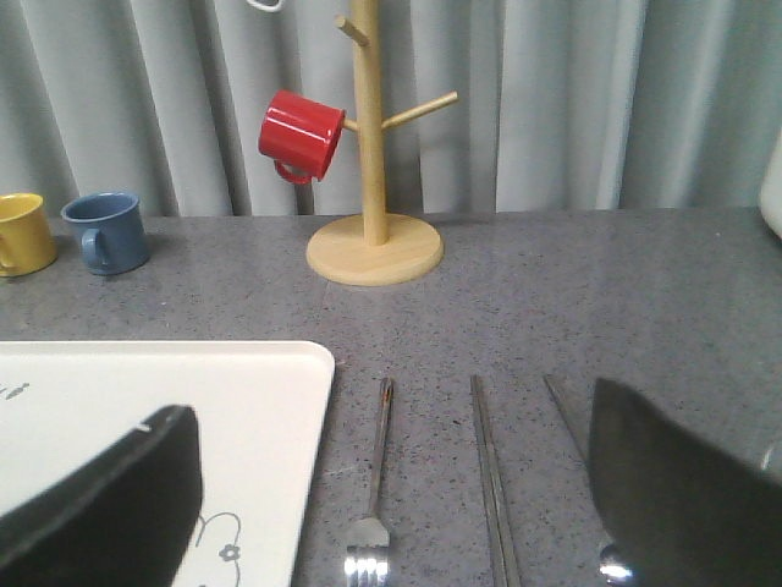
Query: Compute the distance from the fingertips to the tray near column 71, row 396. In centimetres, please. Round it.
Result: I estimate 43 cm.
